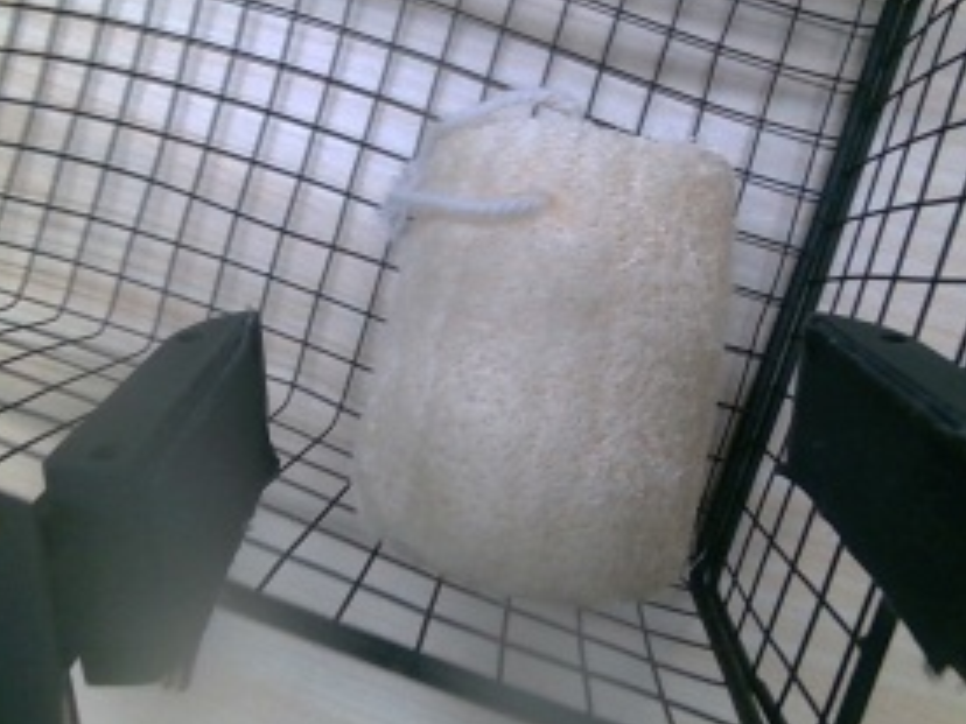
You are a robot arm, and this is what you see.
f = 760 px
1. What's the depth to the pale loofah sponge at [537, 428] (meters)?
0.120 m, roughly.
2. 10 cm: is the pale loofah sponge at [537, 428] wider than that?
no
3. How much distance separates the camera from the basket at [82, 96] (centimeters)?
Estimated at 19.9 cm.
